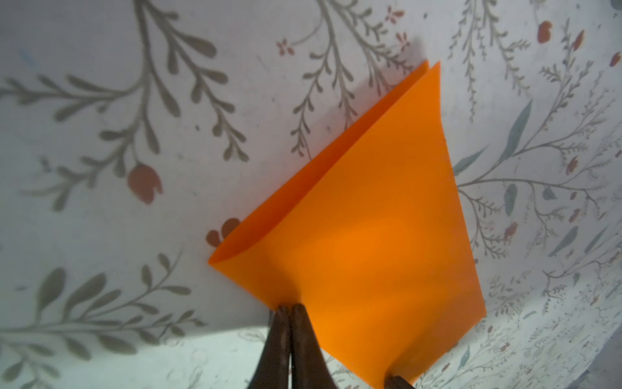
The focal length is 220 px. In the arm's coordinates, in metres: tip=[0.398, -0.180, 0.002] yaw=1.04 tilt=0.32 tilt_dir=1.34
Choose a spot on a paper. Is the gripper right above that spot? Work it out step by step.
Paper: at (370, 235)
Going straight down, the gripper lands at: (288, 312)
Gap right in the image ≈ 0.036 m
Gap up in the image ≈ 0.031 m
Image right, in the arm's axes = (cos(yaw), sin(yaw)) = (cos(1.04), sin(1.04)) = (0.506, 0.862)
Image up, in the arm's axes = (-sin(yaw), cos(yaw)) = (-0.862, 0.506)
Move = gap right × image right + gap up × image up = 0.036 × (0.506, 0.862) + 0.031 × (-0.862, 0.506) = (-0.009, 0.047) m
New position = tip + move = (0.398, -0.180) + (-0.009, 0.047) = (0.389, -0.133) m
Distance to move = √((-0.009)² + 0.047²) = 0.048 m
Lined up (within 0.02 m)? 0.048 ≥ 0.02, so no
